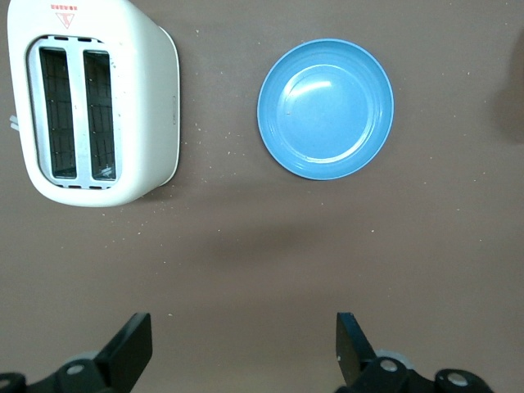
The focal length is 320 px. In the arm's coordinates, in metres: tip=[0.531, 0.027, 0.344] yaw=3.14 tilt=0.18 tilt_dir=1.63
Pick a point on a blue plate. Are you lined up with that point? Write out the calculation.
Blue plate: at (324, 114)
Going straight down, the gripper lands at: (255, 179)
Error right in the picture ≈ 0.108 m
Error up in the picture ≈ 0.098 m
Picture right, in the arm's axes = (cos(yaw), sin(yaw)) = (cos(3.14), sin(3.14)) = (-1.000, 0.002)
Picture up, in the arm's axes = (-sin(yaw), cos(yaw)) = (-0.002, -1.000)
Move = error right × picture right + error up × picture up = 0.108 × (-1.000, 0.002) + 0.098 × (-0.002, -1.000) = (-0.108, -0.098) m
New position = tip + move = (0.531, 0.027) + (-0.108, -0.098) = (0.423, -0.071) m
Length of the move = √((-0.108)² + (-0.098)²) = 0.146 m
Lined up (within 0.02 m)? 0.146 ≥ 0.02, so no
